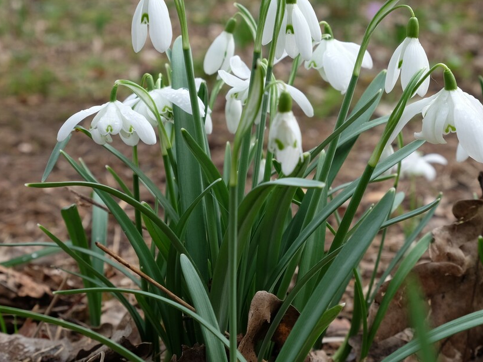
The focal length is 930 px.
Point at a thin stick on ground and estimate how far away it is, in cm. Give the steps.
Position in the image: (144, 276)
Endpoints: (95, 242), (195, 311)
Size in the image = sqrt((195 - 95)^2 + (311 - 242)^2) = 121 px
True size: about 6.0 cm
Depth = focal length * true size / size in the image = 930 * 6.0 / 121 = 46.1 cm
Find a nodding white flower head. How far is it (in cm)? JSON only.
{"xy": [452, 120], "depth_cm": 44.4}
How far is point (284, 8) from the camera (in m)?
0.445
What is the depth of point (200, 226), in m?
0.490
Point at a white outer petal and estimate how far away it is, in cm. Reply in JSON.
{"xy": [473, 131], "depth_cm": 44.0}
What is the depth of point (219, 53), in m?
0.520
